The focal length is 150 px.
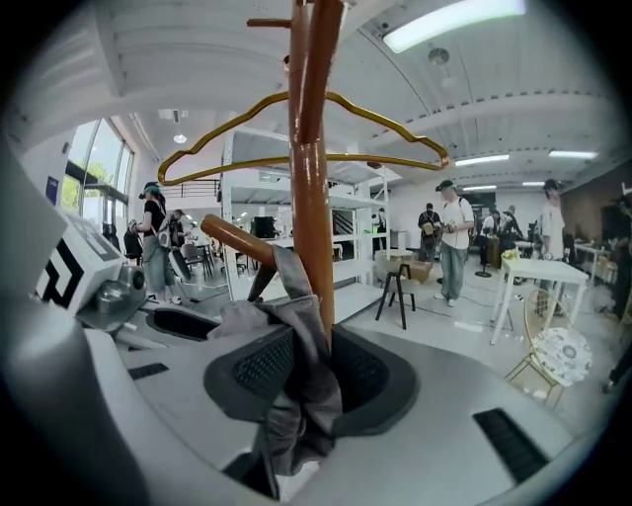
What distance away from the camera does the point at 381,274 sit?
155.1 centimetres

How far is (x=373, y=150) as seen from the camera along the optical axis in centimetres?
262.4

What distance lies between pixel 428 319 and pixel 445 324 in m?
0.222

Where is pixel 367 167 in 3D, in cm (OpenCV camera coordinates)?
(65.0, -105.4, 167.4)

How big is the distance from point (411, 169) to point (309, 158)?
4725 mm

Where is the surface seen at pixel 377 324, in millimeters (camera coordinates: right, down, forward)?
(708, 842, 1542)

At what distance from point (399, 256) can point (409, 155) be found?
8.765ft

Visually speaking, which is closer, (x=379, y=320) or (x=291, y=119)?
(x=291, y=119)

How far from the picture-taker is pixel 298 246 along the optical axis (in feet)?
0.411

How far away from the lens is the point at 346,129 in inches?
82.98

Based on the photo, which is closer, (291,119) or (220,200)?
(291,119)

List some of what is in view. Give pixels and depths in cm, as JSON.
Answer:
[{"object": "pole", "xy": [311, 198], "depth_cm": 11.6}]

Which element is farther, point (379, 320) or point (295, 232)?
point (379, 320)

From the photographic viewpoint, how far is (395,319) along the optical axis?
62.28 inches

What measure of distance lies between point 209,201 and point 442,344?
811.0cm

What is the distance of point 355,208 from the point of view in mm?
2194

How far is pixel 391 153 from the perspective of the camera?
291.5cm

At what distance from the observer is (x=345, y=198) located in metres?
1.473
